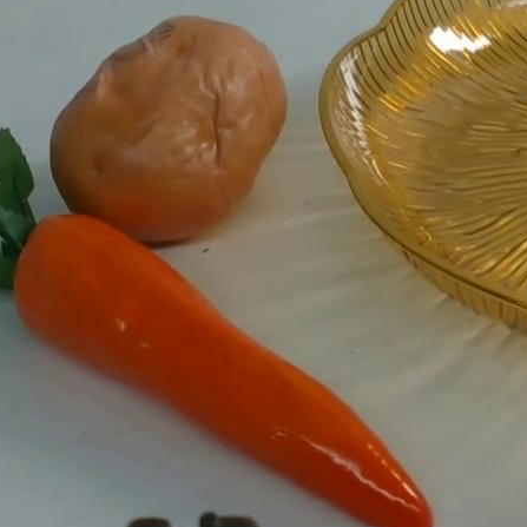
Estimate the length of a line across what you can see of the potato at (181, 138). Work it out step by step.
Real size ≈ 6.1 cm
Endpoints: (96, 68), (246, 192)
Size in pixels = √((246 − 96)² + (192 − 68)²) = 195 px
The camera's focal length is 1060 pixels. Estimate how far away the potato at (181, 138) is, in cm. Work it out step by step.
Distance from the camera = focal length × real size / size in pixels = 1060 × 6.1 / 195 = 33.2 cm
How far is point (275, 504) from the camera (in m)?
0.27
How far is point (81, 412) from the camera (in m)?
0.30
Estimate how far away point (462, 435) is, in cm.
28.2
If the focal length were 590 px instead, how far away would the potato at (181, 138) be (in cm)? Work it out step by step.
Distance from the camera = focal length × real size / size in pixels = 590 × 6.1 / 195 = 18.5 cm
